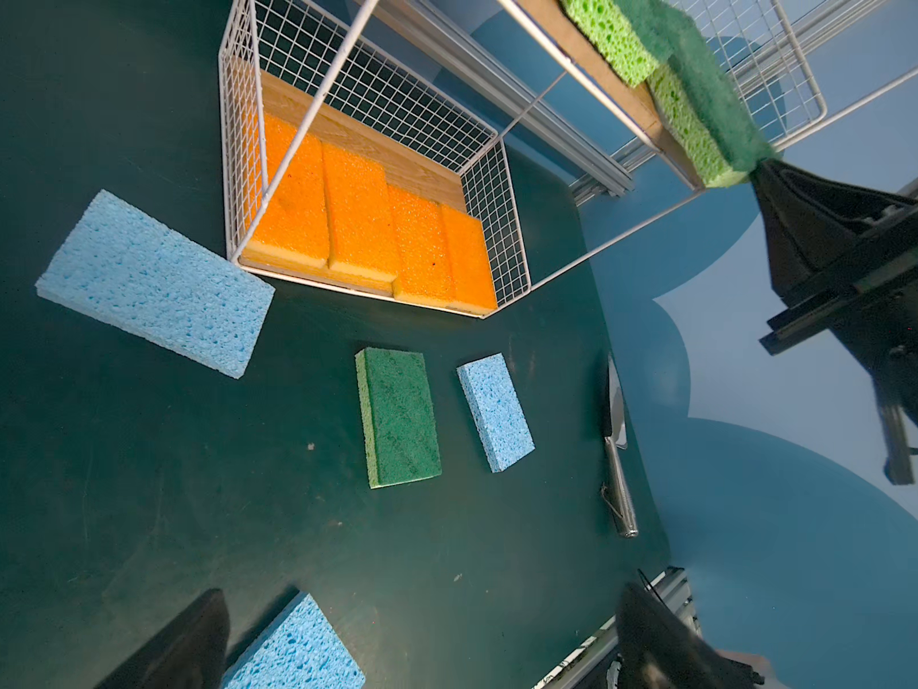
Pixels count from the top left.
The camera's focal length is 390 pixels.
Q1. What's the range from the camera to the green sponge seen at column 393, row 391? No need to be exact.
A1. 348 mm

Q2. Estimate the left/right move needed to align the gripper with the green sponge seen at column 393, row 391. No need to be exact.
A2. left 28 mm

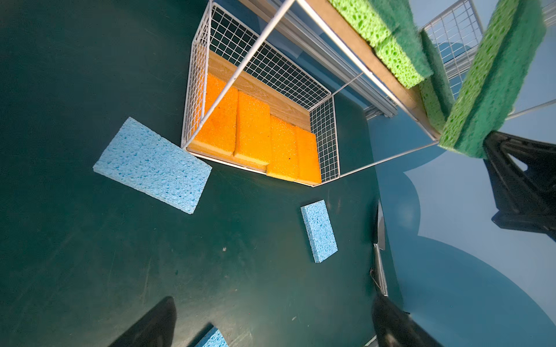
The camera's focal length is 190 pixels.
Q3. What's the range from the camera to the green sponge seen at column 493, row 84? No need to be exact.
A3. 159 mm

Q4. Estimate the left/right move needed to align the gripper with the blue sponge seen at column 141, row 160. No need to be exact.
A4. left 166 mm

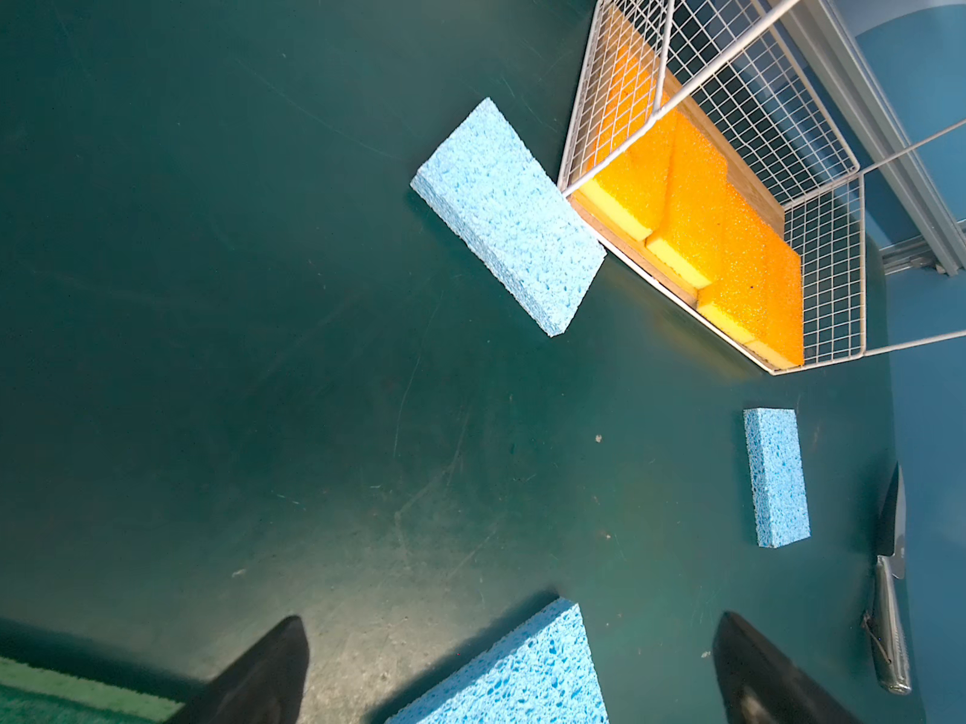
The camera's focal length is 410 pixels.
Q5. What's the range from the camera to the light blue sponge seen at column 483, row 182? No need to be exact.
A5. 229 mm

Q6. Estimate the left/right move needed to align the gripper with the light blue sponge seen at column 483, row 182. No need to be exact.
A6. left 16 mm

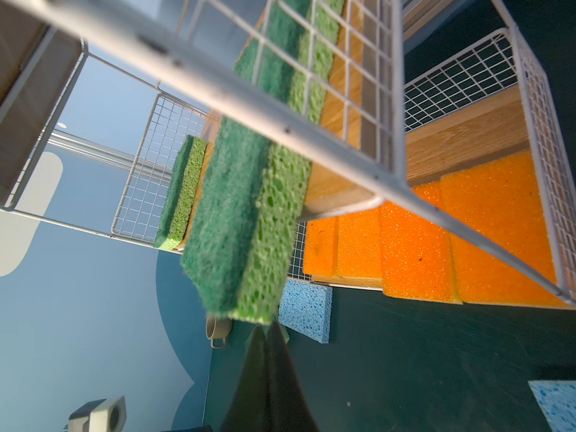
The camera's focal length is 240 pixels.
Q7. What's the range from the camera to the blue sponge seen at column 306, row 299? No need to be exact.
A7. 405 mm

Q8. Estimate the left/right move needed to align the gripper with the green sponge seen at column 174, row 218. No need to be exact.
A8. left 89 mm

